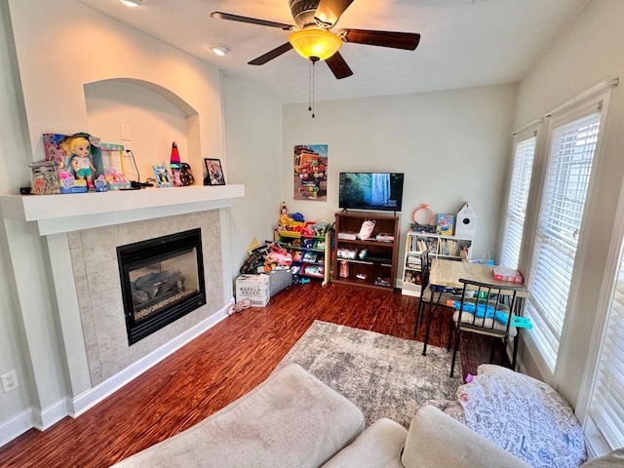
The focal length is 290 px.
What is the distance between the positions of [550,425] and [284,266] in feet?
10.1

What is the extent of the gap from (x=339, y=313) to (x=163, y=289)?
1883mm

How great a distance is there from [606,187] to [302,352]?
232cm

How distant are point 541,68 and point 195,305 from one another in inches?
148

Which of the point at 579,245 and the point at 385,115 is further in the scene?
the point at 385,115

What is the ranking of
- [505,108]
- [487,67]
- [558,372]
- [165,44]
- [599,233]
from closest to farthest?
[599,233]
[558,372]
[165,44]
[487,67]
[505,108]

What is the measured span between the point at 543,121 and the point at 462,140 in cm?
134

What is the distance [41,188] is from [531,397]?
2894 mm

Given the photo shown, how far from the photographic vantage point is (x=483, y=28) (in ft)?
6.59

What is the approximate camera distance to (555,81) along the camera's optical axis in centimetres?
213

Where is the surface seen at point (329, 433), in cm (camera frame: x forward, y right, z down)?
(130, 8, 89)

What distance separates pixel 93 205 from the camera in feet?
5.89

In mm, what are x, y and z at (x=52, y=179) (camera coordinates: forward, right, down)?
(1655, -1479, -308)

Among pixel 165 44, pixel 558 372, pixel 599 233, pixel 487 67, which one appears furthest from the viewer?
pixel 487 67

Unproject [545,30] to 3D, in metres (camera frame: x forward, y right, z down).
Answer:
(2.02, 1.63, -1.41)

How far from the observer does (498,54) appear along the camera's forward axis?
8.01 ft

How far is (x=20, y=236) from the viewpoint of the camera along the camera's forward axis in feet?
5.41

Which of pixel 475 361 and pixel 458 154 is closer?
pixel 475 361

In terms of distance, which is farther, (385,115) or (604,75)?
(385,115)

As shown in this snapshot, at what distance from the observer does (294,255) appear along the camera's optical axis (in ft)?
14.4

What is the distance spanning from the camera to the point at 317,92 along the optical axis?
3.73m

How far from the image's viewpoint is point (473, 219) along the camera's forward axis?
11.7ft

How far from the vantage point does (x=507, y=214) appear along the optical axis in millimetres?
3229
